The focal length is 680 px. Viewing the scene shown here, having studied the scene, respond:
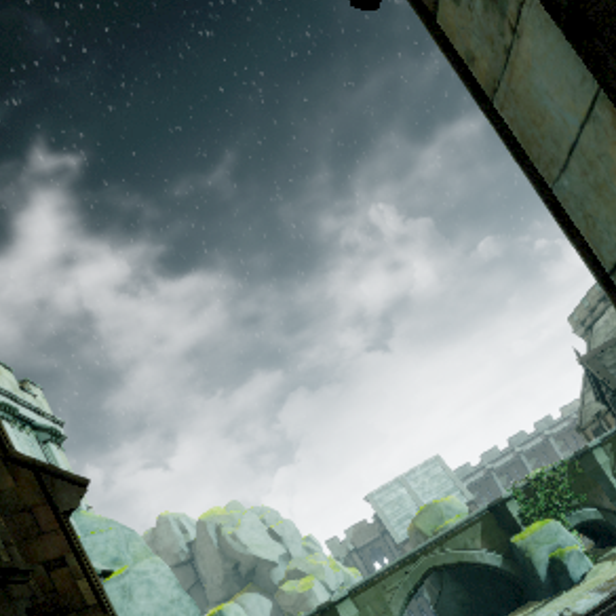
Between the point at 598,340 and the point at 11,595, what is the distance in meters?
53.3

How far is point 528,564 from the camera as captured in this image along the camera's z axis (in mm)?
27920

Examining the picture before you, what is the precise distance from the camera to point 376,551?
69.1 meters

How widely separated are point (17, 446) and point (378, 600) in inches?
661

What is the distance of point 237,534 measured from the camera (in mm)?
62018

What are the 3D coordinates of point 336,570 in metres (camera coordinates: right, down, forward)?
(2.55, 24.89, 61.02)

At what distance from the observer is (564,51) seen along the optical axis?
120 inches

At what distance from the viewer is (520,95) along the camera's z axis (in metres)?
3.53

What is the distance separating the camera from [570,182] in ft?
11.1

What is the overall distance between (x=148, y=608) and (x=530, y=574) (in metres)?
17.2

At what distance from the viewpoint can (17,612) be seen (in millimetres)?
6912

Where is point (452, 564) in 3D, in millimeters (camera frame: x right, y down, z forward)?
(6683, 12053, 29557)

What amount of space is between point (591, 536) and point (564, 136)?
115 ft

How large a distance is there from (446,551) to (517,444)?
147 feet

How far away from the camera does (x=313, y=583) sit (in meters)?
57.0

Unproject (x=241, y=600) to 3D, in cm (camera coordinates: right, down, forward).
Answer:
(-606, 2659, 5946)

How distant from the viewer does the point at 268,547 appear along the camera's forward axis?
62.0 metres
